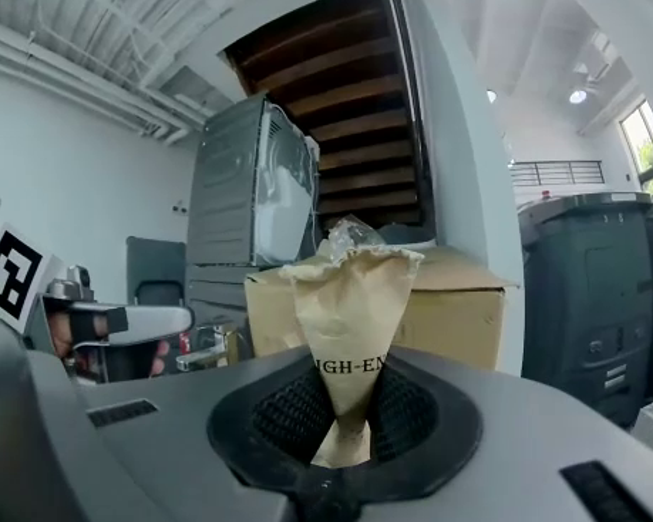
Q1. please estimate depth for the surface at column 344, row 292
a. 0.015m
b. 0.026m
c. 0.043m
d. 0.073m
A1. d.

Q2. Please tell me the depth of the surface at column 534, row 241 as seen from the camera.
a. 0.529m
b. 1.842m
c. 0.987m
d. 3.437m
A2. a.

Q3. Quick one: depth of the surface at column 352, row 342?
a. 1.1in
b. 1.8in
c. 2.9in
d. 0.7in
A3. c.

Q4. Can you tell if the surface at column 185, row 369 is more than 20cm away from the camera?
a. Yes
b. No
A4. a.

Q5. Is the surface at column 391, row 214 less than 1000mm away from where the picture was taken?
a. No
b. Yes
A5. a.

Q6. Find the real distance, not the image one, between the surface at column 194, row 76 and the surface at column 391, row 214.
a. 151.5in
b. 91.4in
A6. b.

